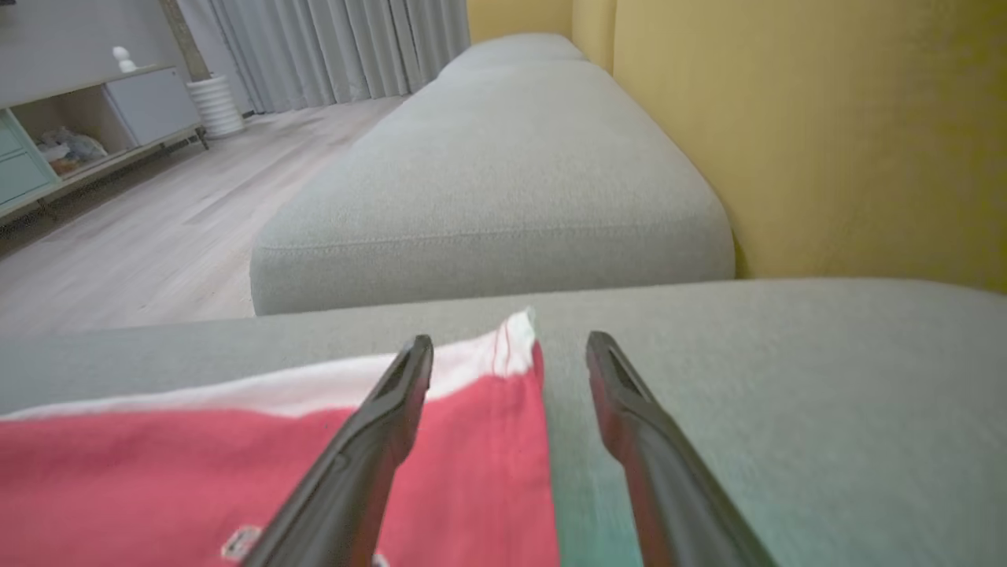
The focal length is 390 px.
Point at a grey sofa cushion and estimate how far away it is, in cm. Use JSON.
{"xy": [519, 187], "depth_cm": 42.3}
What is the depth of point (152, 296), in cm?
104.8
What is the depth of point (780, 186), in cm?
35.7
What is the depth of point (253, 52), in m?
2.963
